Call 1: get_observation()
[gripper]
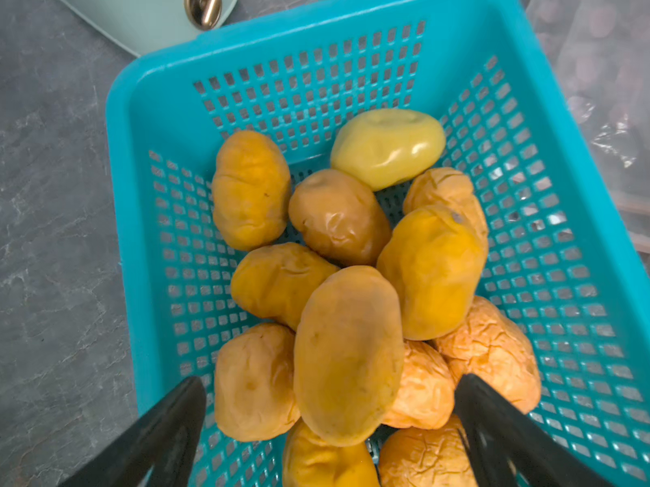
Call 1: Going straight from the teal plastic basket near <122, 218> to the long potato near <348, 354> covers 14.4 centimeters.
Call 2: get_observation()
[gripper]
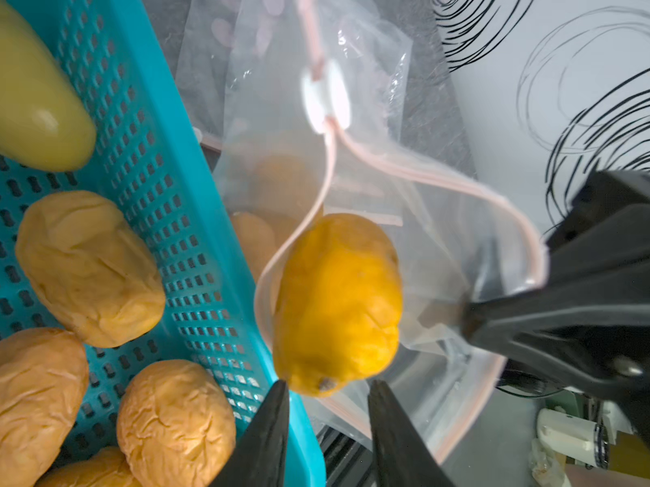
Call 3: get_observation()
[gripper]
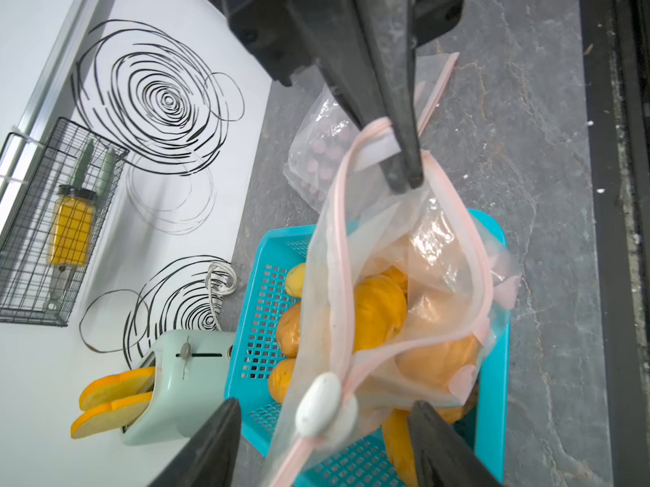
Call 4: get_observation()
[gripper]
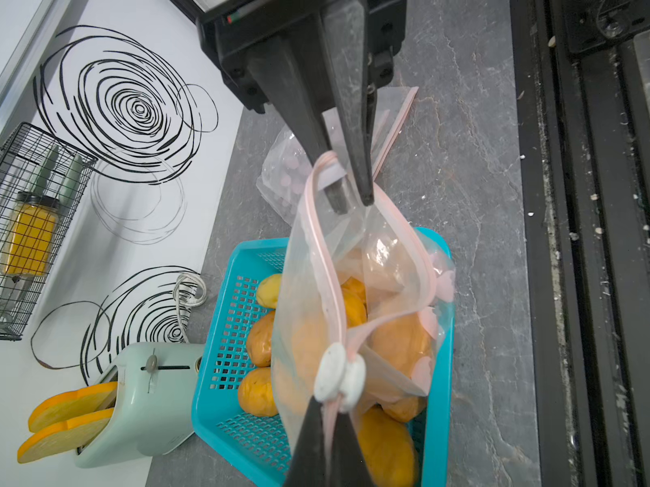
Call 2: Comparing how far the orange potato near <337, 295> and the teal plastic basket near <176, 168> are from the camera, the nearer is the orange potato.
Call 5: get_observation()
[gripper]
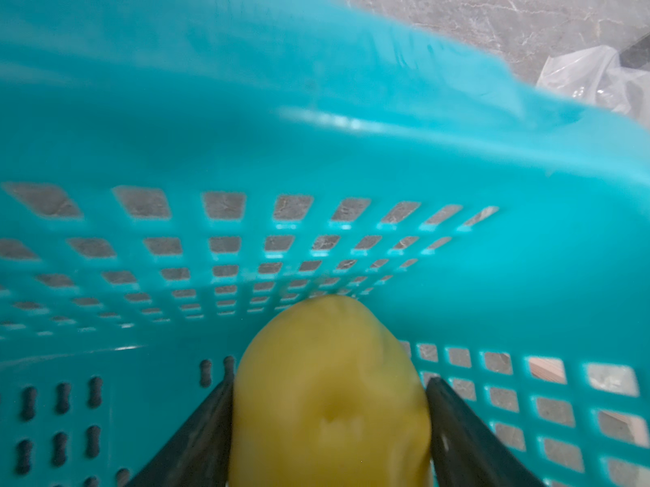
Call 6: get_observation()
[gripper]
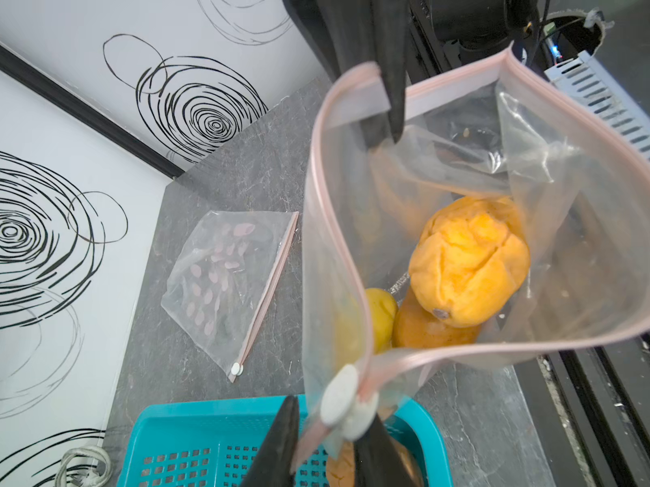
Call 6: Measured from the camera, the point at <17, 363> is 47.6 centimeters away.
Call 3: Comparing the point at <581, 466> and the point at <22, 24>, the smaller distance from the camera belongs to the point at <581, 466>.
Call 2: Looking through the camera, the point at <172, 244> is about 16.2 centimeters away.
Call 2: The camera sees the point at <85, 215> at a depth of 14.4 centimeters.
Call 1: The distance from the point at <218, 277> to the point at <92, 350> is 14.3 centimeters.
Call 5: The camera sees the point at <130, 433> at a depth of 10.0 centimeters.
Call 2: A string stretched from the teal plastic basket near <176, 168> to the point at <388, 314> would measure 11.7 centimeters.
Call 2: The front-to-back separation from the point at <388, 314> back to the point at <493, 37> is 41.2 centimeters.
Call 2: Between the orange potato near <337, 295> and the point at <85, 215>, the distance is 13.9 centimeters.
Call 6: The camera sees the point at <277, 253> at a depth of 44.8 centimeters.
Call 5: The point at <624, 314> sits 6.5 centimeters from the camera.
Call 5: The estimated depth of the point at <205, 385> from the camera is 11.1 centimeters.
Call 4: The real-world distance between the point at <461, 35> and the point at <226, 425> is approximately 63.4 centimeters.
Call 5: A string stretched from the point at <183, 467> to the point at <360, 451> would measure 4.3 centimeters.
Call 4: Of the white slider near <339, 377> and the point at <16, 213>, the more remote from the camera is the point at <16, 213>.
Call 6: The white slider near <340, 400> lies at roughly 7.2 centimeters from the camera.
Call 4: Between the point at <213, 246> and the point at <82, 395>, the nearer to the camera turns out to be the point at <82, 395>.
